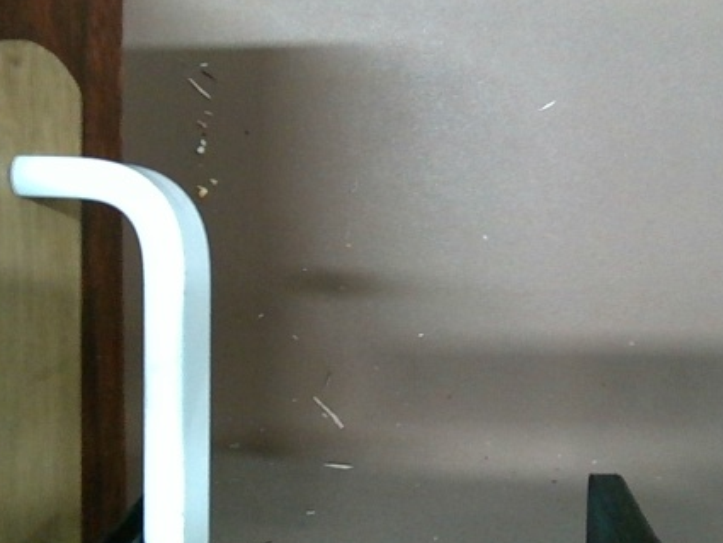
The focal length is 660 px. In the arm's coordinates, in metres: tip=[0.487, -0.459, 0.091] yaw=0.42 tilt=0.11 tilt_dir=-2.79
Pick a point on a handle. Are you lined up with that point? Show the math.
Handle: at (165, 220)
Where the gripper would land: (440, 385)
Offset right in the image ≈ -0.030 m
Offset up in the image ≈ 0.072 m
Image right, in the arm's axes = (cos(yaw), sin(yaw)) = (cos(0.42), sin(0.42)) = (0.913, 0.408)
Image up, in the arm's axes = (-sin(yaw), cos(yaw)) = (-0.408, 0.913)
Move = offset right * image right + offset up * image up = -0.030 * (0.913, 0.408) + 0.072 * (-0.408, 0.913) = (-0.057, 0.053) m
Target = tip + move = (0.487, -0.459) + (-0.057, 0.053) = (0.430, -0.406) m
Distance to move = sqrt((-0.057)^2 + 0.053^2) = 0.078 m
Lined up (within 0.02 m)? 0.078 >= 0.02, so no
